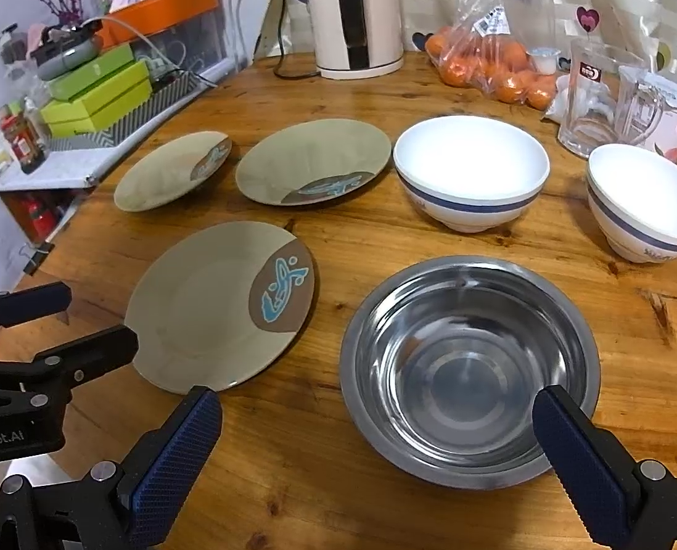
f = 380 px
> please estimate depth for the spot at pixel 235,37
Approximately 74.7 centimeters.
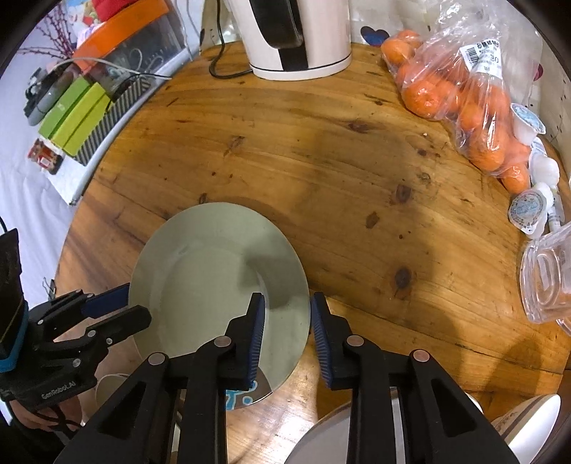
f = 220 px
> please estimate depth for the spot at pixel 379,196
Approximately 15.4 centimeters.
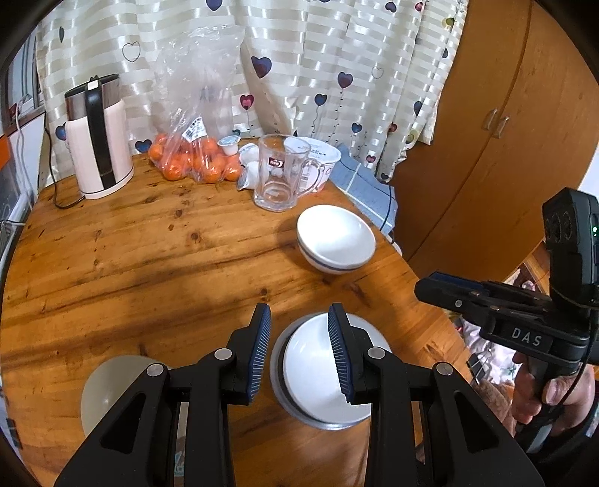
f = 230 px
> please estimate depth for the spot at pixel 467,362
Approximately 27.0 centimeters.
